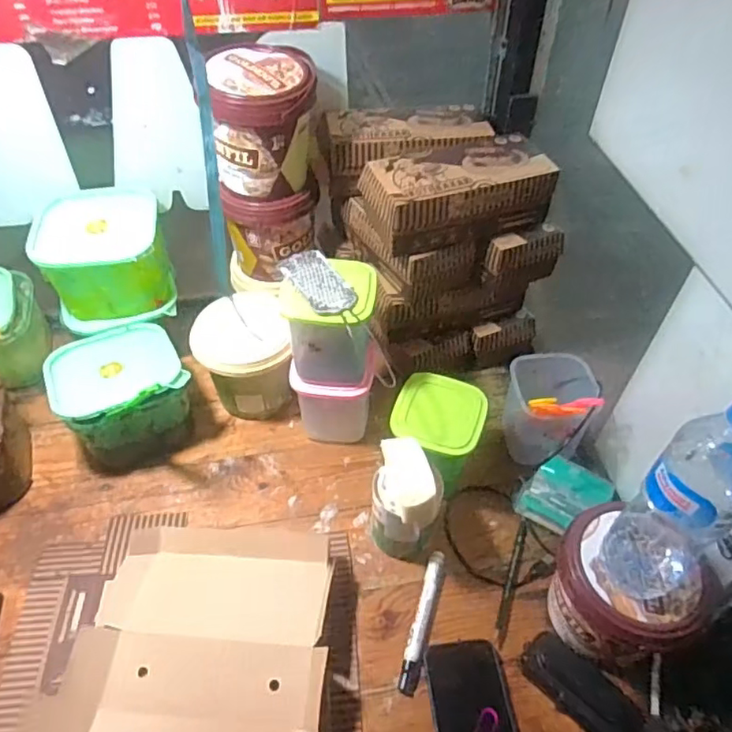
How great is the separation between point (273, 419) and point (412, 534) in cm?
26.9

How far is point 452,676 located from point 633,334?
1.334ft

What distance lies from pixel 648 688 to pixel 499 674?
0.15 metres

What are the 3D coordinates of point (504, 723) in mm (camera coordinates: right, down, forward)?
(134, 345, 558)

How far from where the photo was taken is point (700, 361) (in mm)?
519

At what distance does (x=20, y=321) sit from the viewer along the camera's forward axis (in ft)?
2.63

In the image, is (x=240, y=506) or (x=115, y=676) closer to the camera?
(x=115, y=676)

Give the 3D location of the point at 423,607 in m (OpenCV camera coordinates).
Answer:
(0.062, 0.259, 0.619)

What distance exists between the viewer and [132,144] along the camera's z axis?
764mm

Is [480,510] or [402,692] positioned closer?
[402,692]

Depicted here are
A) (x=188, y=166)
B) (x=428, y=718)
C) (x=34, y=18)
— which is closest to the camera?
(x=428, y=718)

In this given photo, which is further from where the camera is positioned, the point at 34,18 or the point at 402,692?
the point at 34,18

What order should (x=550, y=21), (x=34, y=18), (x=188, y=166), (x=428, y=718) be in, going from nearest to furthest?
(x=428, y=718) < (x=34, y=18) < (x=550, y=21) < (x=188, y=166)

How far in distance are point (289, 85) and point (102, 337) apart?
39.2 centimetres

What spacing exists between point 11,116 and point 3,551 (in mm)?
525

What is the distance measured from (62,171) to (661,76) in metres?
0.71

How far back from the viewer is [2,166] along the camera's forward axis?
75.0 centimetres

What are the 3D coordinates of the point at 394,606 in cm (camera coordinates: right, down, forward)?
(3.2, 26.4, 63.6)

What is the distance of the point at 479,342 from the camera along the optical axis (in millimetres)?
834

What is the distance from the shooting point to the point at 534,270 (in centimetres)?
76.7

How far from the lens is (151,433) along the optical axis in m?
0.72

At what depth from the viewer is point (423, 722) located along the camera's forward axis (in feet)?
1.84

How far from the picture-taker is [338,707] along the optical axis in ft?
1.84
